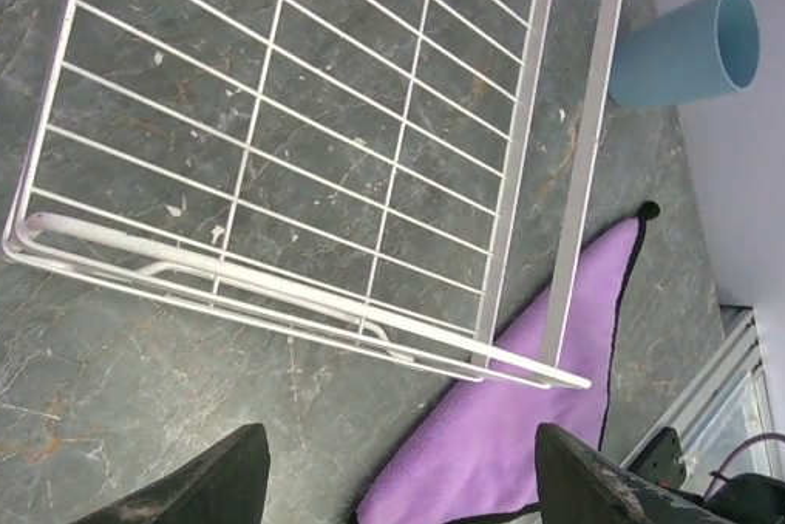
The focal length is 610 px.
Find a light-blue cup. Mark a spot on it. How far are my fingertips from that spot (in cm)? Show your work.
Where the fingertips would meet: pixel (398, 429), depth ≈ 14.9 cm
Light-blue cup: pixel (696, 51), depth ≈ 45.5 cm
Forward = object depth - fingertip depth = 45.5 - 14.9 = 30.6 cm
Right of the fingertips ≈ 22.2 cm
Down from the fingertips ≈ -24.8 cm
Total distance = √(forward² + right² + down²) = √(30.6² + 22.2² + (-24.8)²) = 45.2 cm
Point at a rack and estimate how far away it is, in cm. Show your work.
Location: (266, 158)
Edge pixels: (33, 135), (588, 185)
Size in pixels = √((588 - 33)² + (185 - 135)²) = 557 px
Actual size ≈ 27.5 cm
Distance from the camera = focal length · actual size / size in pixels = 610 · 27.5 / 557 = 30.1 cm
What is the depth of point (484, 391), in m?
0.438
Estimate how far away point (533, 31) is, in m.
0.399
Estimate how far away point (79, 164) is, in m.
0.282
